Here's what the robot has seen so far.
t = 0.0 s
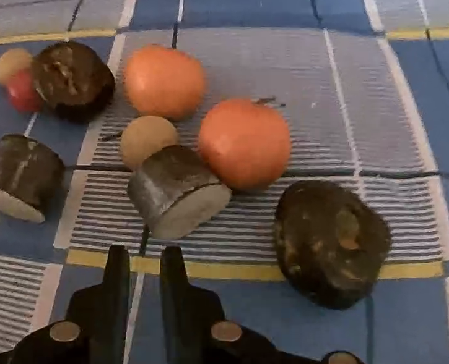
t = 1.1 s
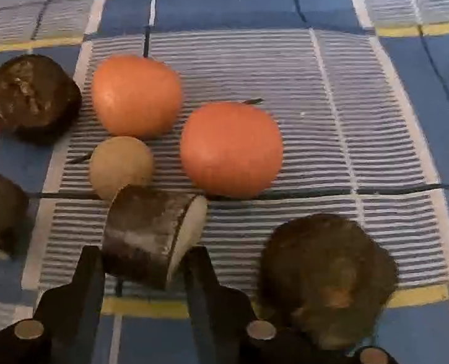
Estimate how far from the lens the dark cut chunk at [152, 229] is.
113 mm
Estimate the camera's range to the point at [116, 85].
147 mm
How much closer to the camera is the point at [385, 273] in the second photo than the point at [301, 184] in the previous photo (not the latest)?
22 mm
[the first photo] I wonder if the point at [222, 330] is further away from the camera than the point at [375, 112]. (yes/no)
no
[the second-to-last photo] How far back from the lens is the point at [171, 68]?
169 mm
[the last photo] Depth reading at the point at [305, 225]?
119 mm
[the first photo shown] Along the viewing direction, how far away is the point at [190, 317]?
85 mm
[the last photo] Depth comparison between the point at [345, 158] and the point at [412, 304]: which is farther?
the point at [345, 158]
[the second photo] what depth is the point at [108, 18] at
218 mm
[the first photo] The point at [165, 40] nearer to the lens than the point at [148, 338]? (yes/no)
no
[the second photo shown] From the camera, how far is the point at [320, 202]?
155 mm
